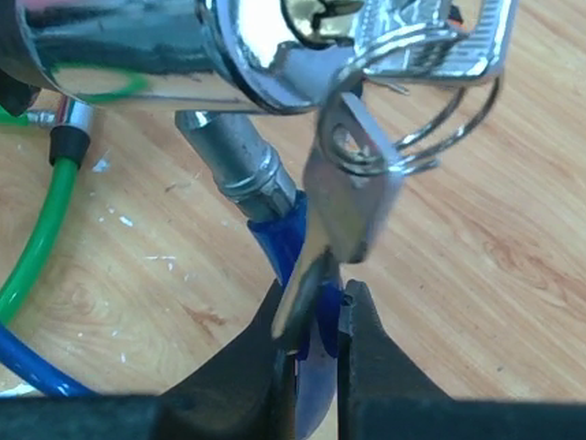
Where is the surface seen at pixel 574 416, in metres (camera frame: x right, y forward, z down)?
(0.016, 0.032, 0.011)

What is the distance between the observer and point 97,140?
1.208ft

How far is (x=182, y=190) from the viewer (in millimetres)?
356

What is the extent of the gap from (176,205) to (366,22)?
0.287 metres

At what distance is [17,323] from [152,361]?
0.069 metres

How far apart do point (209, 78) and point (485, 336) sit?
0.292 m

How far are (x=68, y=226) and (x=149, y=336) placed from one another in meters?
0.080

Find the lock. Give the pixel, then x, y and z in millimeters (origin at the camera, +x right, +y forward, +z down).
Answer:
(131, 4), at (-20, 76, -27)

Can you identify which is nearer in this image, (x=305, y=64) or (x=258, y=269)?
(x=305, y=64)

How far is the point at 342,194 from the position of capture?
86 millimetres

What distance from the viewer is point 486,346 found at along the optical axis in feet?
1.066

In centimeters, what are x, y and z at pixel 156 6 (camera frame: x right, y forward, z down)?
(-1.7, 7.4, -2.6)

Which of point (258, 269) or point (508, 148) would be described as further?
point (508, 148)

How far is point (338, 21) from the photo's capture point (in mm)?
75

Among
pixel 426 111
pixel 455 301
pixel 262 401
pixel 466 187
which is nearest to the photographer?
pixel 262 401

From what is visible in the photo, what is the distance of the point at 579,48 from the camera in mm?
473

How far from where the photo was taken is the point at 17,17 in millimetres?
90

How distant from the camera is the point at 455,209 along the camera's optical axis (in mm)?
372
